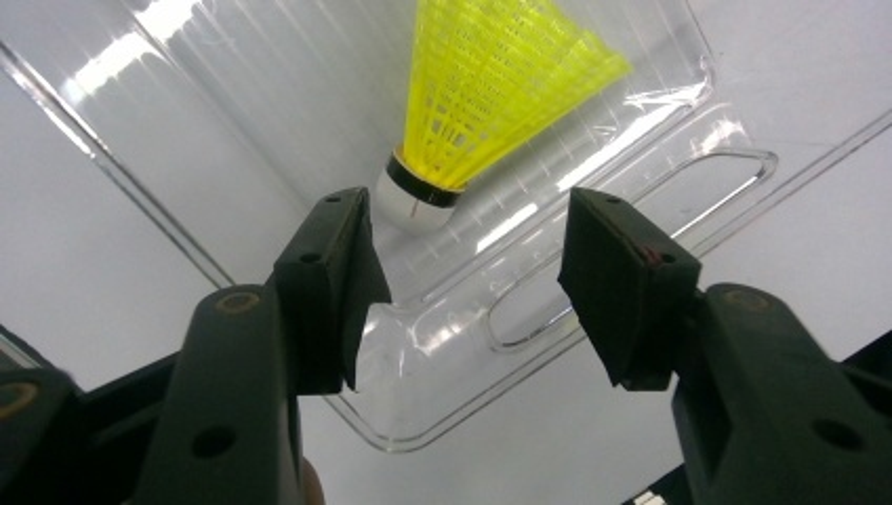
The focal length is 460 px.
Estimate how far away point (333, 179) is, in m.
0.165
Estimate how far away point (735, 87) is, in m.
0.169
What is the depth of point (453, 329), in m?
0.188
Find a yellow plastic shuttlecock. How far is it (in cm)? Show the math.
Location: (510, 66)
Edges: (415, 26), (514, 146)
Apparent size = √((514 − 415)² + (146 − 26)²) = 156 px
True size ≈ 4.3 cm
Depth = focal length × true size ÷ apparent size = 460 × 4.3 ÷ 156 = 12.7 cm
